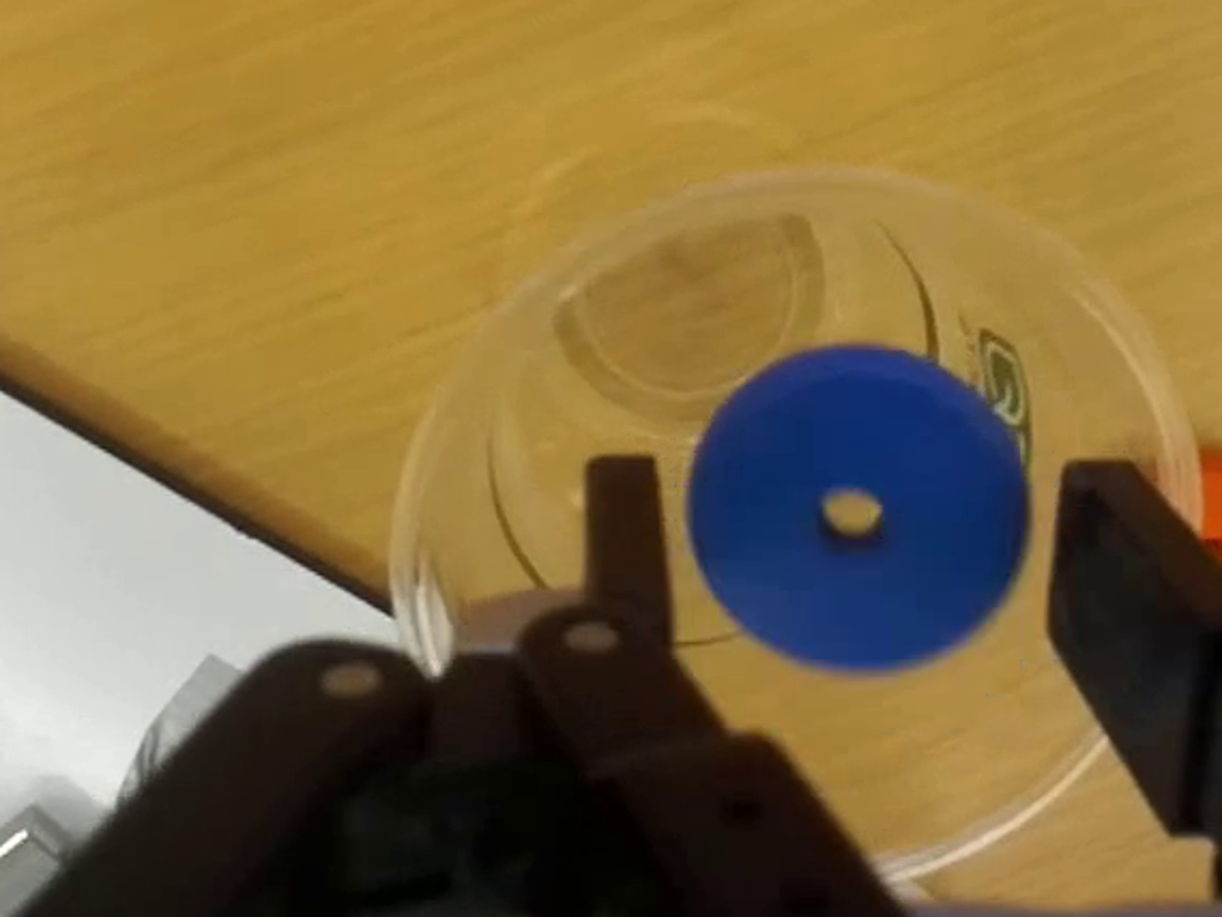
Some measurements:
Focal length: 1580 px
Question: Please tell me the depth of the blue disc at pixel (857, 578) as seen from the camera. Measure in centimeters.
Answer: 16.1 cm

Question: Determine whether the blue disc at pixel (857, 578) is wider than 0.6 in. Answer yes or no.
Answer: Yes

